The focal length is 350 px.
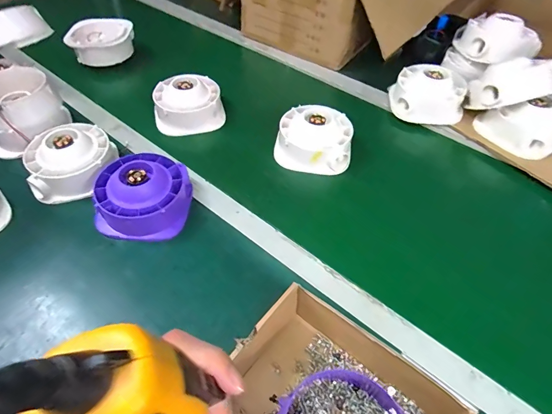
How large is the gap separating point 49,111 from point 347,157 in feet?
1.720

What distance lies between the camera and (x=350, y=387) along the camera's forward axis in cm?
38.7

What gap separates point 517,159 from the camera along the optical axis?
2.183 feet

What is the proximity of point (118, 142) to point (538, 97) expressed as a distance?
0.733 meters

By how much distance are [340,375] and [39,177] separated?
19.82 inches

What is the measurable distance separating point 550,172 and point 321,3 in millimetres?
536

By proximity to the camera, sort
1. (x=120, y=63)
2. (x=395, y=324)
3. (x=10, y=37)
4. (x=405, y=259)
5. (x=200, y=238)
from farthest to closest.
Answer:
1. (x=405, y=259)
2. (x=120, y=63)
3. (x=10, y=37)
4. (x=200, y=238)
5. (x=395, y=324)

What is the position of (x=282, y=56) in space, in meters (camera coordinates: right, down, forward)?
(0.015, -0.355, 0.836)

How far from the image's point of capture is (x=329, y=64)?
835 mm

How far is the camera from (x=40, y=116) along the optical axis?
1.923 ft

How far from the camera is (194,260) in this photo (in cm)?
50.2

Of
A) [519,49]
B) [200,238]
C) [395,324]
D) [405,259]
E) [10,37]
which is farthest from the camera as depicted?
[405,259]

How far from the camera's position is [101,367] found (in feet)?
0.307

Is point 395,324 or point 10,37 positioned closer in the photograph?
point 395,324

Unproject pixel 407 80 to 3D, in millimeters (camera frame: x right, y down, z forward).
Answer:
(261, -252, 720)

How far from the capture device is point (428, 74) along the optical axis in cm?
71.1

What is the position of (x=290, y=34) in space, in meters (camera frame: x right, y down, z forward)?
(0.032, -0.412, 0.848)

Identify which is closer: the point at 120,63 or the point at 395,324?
the point at 395,324

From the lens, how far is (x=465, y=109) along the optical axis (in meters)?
0.724

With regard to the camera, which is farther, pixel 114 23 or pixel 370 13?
pixel 114 23

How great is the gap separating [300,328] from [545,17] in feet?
7.049

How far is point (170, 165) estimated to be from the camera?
530 mm

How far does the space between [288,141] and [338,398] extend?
0.398 metres
